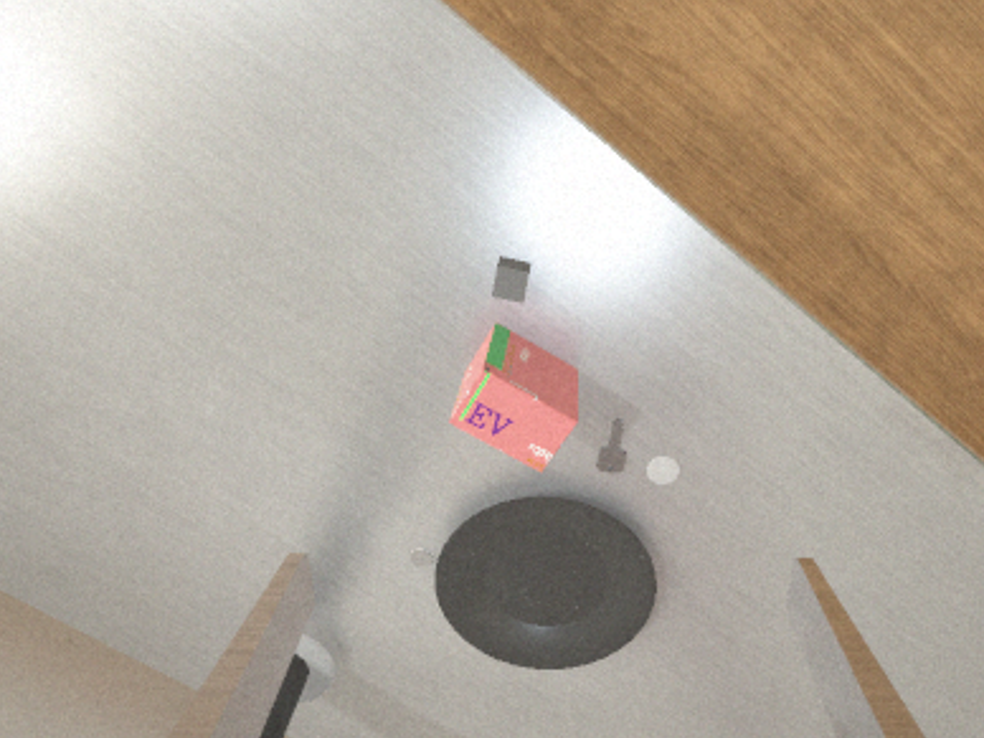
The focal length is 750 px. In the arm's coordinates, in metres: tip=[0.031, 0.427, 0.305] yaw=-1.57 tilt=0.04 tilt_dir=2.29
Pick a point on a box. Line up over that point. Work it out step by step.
Box: at (518, 399)
Going straight down, the gripper lands at: (571, 178)
Offset right in the image: about -0.028 m
Offset up in the image: about -0.114 m
Image right, in the arm's axes = (cos(yaw), sin(yaw)) = (cos(-1.57), sin(-1.57)) = (0.001, -1.000)
Image up, in the arm's axes = (-sin(yaw), cos(yaw)) = (1.000, 0.001)
Move = offset right * image right + offset up * image up = -0.028 * (0.001, -1.000) + (-0.114) * (1.000, 0.001) = (-0.114, 0.028) m
Goal = tip + move = (0.031, 0.427) + (-0.114, 0.028) = (-0.083, 0.455) m
Distance to move = sqrt((-0.114)^2 + 0.028^2) = 0.117 m
Lined up to begin with (within 0.02 m)? 0.117 >= 0.02, so no
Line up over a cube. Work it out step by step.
Cube: at (511, 280)
Going straight down, the gripper lands at: (571, 178)
Offset right in the image: about -0.037 m
Offset up in the image: about -0.059 m
Image right, in the arm's axes = (cos(yaw), sin(yaw)) = (cos(-1.57), sin(-1.57)) = (0.001, -1.000)
Image up, in the arm's axes = (-sin(yaw), cos(yaw)) = (1.000, 0.001)
Move = offset right * image right + offset up * image up = -0.037 * (0.001, -1.000) + (-0.059) * (1.000, 0.001) = (-0.059, 0.037) m
Goal = tip + move = (0.031, 0.427) + (-0.059, 0.037) = (-0.028, 0.464) m
Distance to move = sqrt((-0.059)^2 + 0.037^2) = 0.070 m
Lined up to begin with (within 0.02 m)? 0.070 >= 0.02, so no
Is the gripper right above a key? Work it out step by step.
Key: at (612, 452)
Going straight down, the gripper lands at: (571, 178)
Offset right in the image: about 0.034 m
Offset up in the image: about -0.194 m
Image right, in the arm's axes = (cos(yaw), sin(yaw)) = (cos(-1.57), sin(-1.57)) = (0.001, -1.000)
Image up, in the arm's axes = (-sin(yaw), cos(yaw)) = (1.000, 0.001)
Move = offset right * image right + offset up * image up = 0.034 * (0.001, -1.000) + (-0.194) * (1.000, 0.001) = (-0.194, -0.034) m
Goal = tip + move = (0.031, 0.427) + (-0.194, -0.034) = (-0.163, 0.393) m
Distance to move = sqrt((-0.194)^2 + (-0.034)^2) = 0.197 m
Lined up (within 0.02 m)? 0.197 >= 0.02, so no
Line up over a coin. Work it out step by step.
Coin: at (663, 470)
Going straight down, the gripper lands at: (571, 178)
Offset right in the image: about 0.072 m
Offset up in the image: about -0.209 m
Image right, in the arm's axes = (cos(yaw), sin(yaw)) = (cos(-1.57), sin(-1.57)) = (0.001, -1.000)
Image up, in the arm's axes = (-sin(yaw), cos(yaw)) = (1.000, 0.001)
Move = offset right * image right + offset up * image up = 0.072 * (0.001, -1.000) + (-0.209) * (1.000, 0.001) = (-0.209, -0.072) m
Goal = tip + move = (0.031, 0.427) + (-0.209, -0.072) = (-0.178, 0.355) m
Distance to move = sqrt((-0.209)^2 + (-0.072)^2) = 0.221 m
Lined up to begin with (within 0.02 m)? 0.221 >= 0.02, so no
